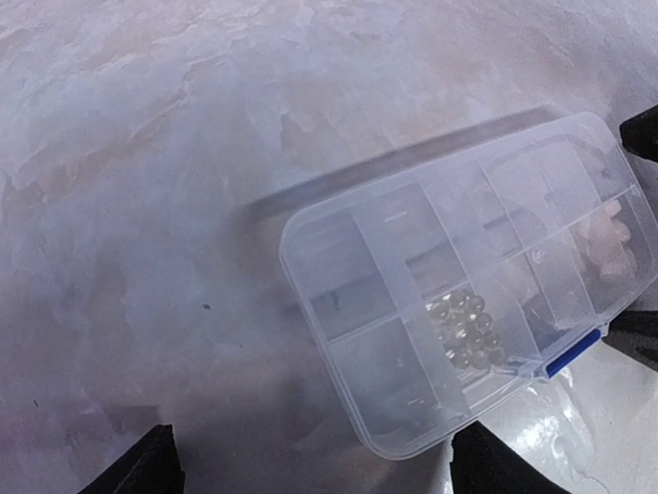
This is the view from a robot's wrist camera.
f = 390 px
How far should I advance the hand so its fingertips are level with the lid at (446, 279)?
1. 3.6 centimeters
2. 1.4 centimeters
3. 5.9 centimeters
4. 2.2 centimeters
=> 1
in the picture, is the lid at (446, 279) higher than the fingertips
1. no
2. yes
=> 2
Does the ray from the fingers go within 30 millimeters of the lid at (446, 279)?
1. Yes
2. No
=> 2
